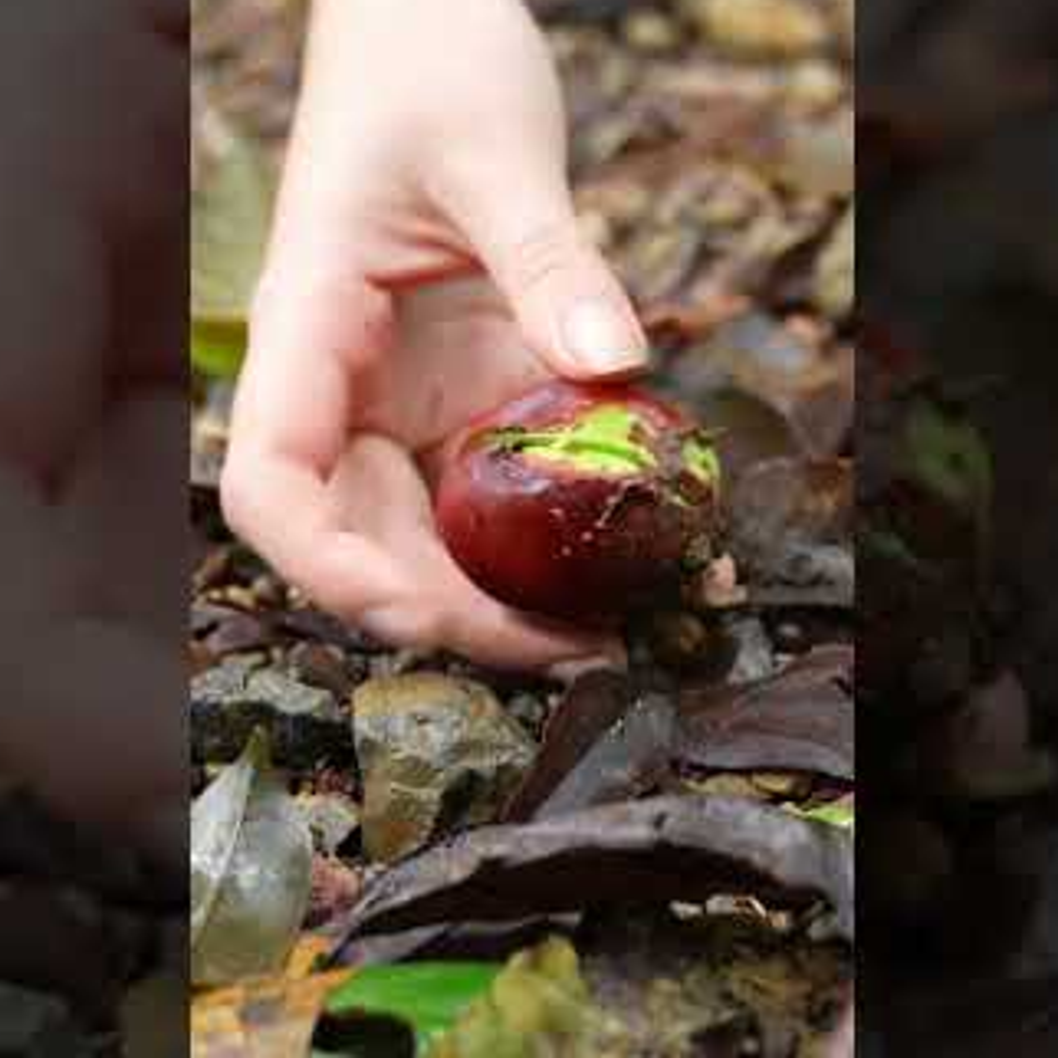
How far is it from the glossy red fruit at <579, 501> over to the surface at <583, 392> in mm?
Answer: Roughly 26 mm.
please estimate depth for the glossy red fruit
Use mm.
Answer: Depth: 786 mm.
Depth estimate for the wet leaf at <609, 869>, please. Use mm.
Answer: The camera is 757 mm from the wet leaf at <609, 869>.
